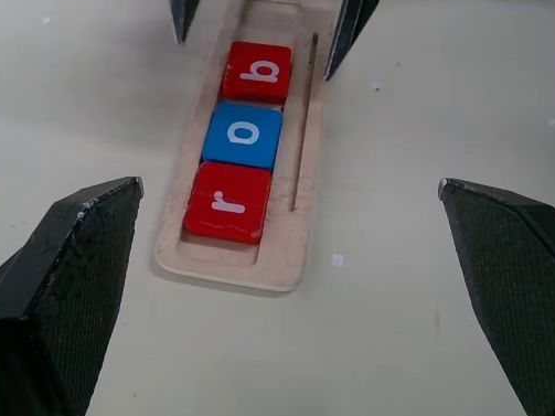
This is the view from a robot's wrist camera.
(1) How wide is the blue block where the fingers would close on it?
a: 0.031 m
b: 0.010 m
c: 0.053 m
d: 0.018 m
Solution: a
(2) Estimate the real-world distance between the wooden tray located at (292,21) and the blue block located at (244,131).
a: 0.078 m
b: 0.019 m
c: 0.039 m
d: 0.009 m
Solution: a
(3) What's the camera depth reading for the wooden tray?
a: 0.140 m
b: 0.233 m
c: 0.084 m
d: 0.387 m
Solution: b
